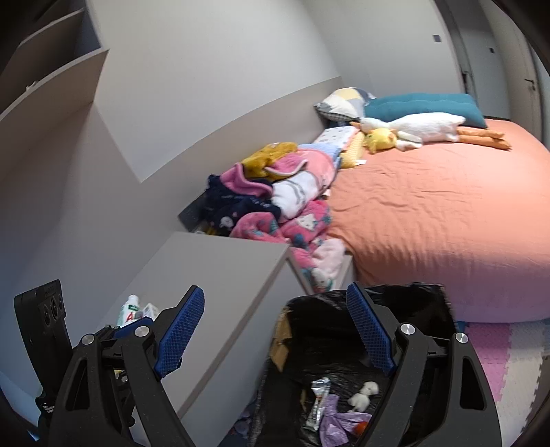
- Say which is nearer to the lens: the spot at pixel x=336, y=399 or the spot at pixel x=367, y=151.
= spot at pixel x=336, y=399
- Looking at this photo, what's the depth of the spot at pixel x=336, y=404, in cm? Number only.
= 34.9
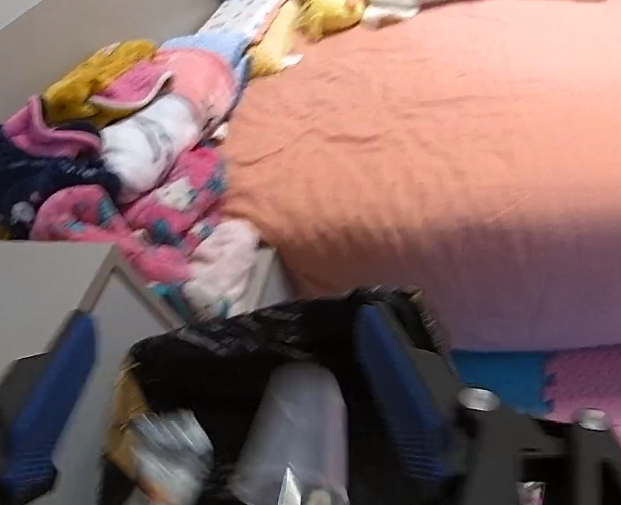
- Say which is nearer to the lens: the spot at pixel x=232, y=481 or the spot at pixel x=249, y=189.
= spot at pixel x=232, y=481
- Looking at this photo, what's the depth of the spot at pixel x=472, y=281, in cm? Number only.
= 73.8
